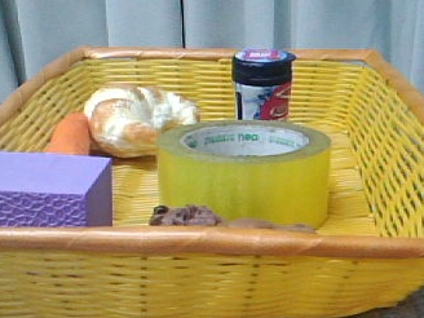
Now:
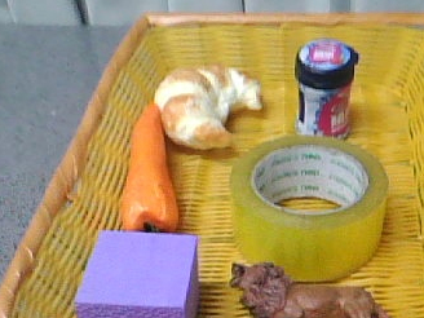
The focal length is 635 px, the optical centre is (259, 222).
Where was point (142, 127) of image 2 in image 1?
[65, 122]
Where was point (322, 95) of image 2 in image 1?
[260, 92]
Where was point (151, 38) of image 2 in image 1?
[86, 68]
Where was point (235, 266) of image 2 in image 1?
[157, 208]
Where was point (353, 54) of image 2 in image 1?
[290, 56]
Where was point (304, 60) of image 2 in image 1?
[240, 58]
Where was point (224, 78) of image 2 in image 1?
[159, 94]
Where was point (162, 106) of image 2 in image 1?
[90, 113]
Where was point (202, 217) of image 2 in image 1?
[128, 207]
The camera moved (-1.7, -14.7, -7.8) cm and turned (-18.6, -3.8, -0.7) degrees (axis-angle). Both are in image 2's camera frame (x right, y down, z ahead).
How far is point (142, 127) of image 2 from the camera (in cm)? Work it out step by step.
In image 1: (65, 122)
Lens distortion: small
Without the rotation = (65, 122) rotated by (18.6, 3.8, 0.7) degrees = (94, -107)
Shift in y = -107 - 127 = -234 px
Pixels from centre = -107 - 222 = -329 px
Depth = (focal length * move down - pixels from centre * move ahead) / shift = (635 * (-14.7) - (-329) * (-7.8)) / (-234) = (-9334.5 - 2566.2) / (-234) = -11900.7 / (-234) = 50.9 cm
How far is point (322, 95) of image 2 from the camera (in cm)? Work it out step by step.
In image 1: (260, 92)
Lens distortion: small
Without the rotation = (260, 92) rotated by (18.6, 3.8, 0.7) degrees = (309, -148)
Shift in y = -148 - 95 = -243 px
Pixels from centre = -148 - 222 = -370 px
Depth = (focal length * move down - pixels from centre * move ahead) / shift = (635 * (-14.7) - (-370) * (-7.8)) / (-243) = (-9334.5 - 2886) / (-243) = -12220.5 / (-243) = 50.3 cm
